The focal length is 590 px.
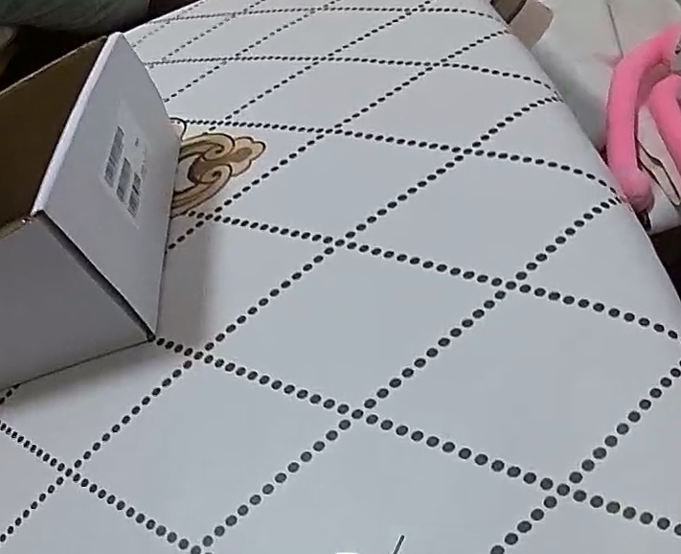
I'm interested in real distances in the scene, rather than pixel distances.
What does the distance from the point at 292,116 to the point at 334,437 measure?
161 mm

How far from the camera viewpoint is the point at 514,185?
0.206 m

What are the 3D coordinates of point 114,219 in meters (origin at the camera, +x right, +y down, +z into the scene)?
(-0.078, -0.023, 0.195)

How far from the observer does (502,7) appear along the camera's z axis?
0.425 m

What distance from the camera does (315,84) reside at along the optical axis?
0.281m

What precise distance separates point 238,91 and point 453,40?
110mm

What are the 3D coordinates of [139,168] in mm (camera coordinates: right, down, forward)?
(-79, -46, 225)

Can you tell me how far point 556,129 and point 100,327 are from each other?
0.186 metres

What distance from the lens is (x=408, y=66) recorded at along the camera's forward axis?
0.890 feet

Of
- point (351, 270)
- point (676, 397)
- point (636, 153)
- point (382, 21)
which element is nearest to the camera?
point (676, 397)

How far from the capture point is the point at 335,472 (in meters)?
0.158

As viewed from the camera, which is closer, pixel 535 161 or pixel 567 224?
pixel 567 224

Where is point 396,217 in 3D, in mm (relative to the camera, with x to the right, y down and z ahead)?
(19, -22, 211)

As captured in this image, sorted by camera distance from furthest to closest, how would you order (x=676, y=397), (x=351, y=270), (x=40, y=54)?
(x=40, y=54), (x=351, y=270), (x=676, y=397)

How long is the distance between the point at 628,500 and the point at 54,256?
0.585ft

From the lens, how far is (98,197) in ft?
0.612

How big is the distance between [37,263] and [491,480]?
149 mm

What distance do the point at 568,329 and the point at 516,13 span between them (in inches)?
14.22

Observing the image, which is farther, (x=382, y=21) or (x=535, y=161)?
(x=382, y=21)

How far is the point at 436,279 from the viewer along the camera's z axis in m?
0.190

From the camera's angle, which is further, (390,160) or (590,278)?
(390,160)

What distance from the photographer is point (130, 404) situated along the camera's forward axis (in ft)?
0.633

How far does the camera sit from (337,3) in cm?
33.8
